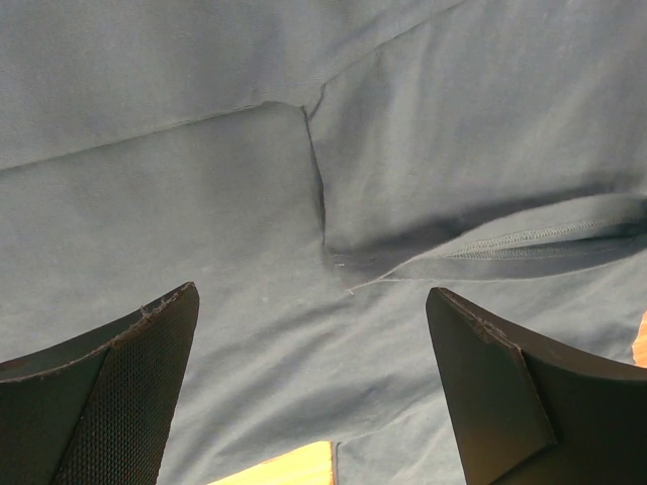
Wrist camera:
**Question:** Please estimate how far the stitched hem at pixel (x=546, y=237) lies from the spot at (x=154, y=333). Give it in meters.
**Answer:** Around 0.229 meters.

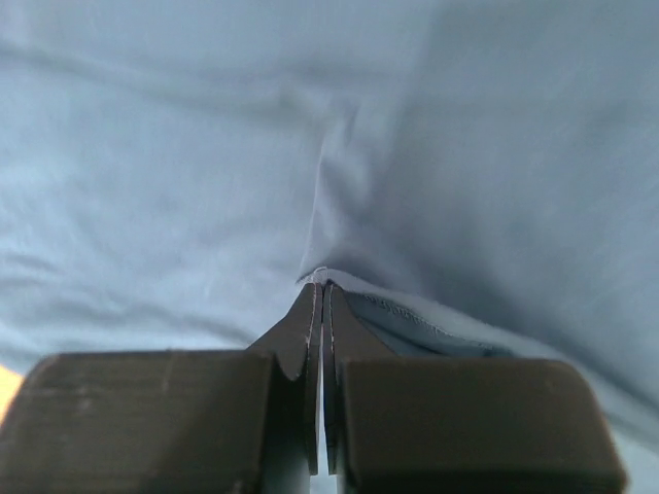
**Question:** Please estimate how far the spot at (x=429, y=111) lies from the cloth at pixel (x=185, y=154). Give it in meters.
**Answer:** Around 0.119 meters.

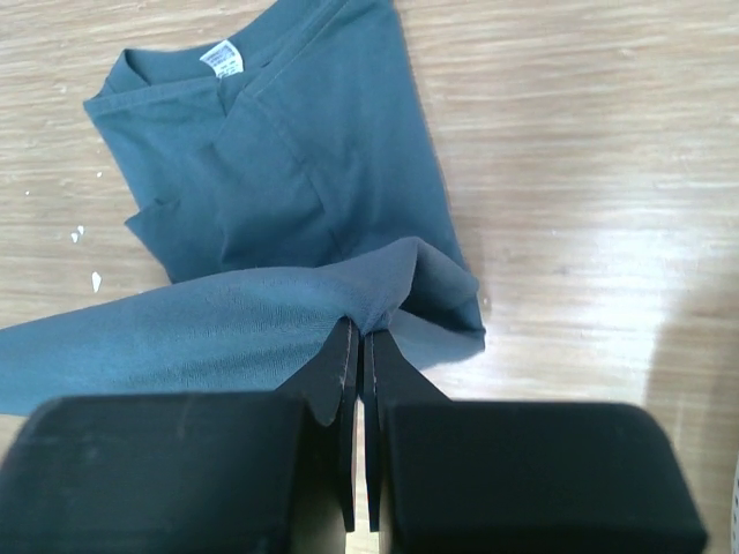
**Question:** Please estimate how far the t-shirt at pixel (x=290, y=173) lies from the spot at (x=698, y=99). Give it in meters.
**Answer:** Around 0.242 meters.

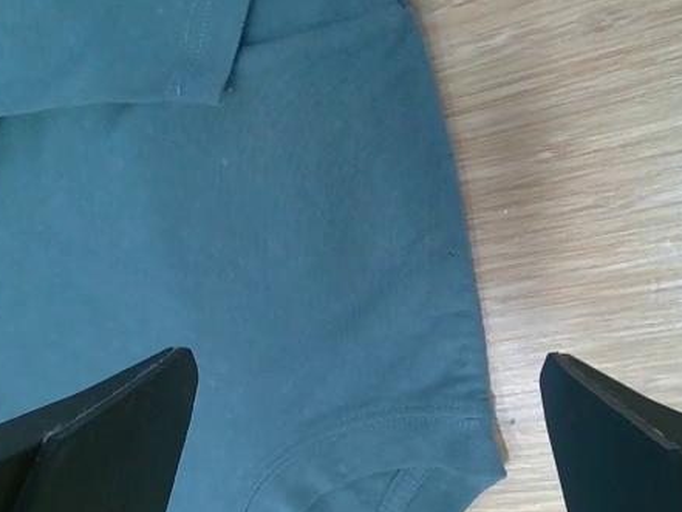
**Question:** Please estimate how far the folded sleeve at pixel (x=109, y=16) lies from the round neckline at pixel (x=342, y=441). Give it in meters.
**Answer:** Around 0.197 meters.

